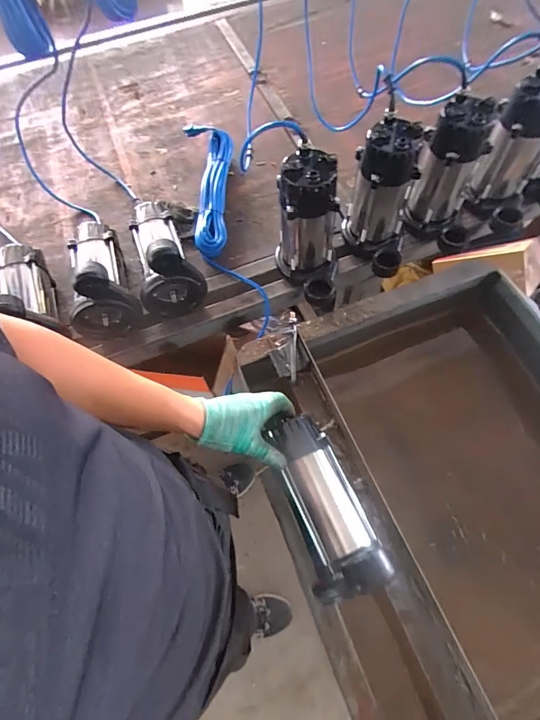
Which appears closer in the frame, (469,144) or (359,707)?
(359,707)

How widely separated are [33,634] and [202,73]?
4.186 feet

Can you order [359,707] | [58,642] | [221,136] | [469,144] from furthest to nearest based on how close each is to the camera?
[221,136] → [469,144] → [359,707] → [58,642]

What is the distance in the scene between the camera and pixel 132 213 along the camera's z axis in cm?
86.0

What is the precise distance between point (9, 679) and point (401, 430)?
28.46 inches

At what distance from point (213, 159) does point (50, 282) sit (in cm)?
43.9

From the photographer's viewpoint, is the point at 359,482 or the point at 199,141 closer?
the point at 359,482

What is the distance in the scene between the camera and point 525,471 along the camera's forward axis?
714mm

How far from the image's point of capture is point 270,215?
85.8cm

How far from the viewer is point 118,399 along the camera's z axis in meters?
0.433

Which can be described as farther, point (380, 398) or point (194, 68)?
point (194, 68)

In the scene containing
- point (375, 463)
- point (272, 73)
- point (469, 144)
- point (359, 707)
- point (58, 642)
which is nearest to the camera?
point (58, 642)

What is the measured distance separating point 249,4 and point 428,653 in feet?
5.333

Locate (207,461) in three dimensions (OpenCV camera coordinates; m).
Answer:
(-0.227, 0.366, 1.374)

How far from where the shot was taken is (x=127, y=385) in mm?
435

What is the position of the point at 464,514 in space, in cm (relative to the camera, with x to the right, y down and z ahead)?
(37.6, 29.9, 73.3)

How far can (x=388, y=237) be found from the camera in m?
0.748

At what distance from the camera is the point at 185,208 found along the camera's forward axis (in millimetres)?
841

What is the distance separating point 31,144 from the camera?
1.020 metres

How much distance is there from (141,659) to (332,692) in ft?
3.821

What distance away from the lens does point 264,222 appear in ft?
2.871

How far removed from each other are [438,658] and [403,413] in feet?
1.335

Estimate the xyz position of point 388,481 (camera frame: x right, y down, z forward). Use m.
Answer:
(0.236, 0.244, 0.760)
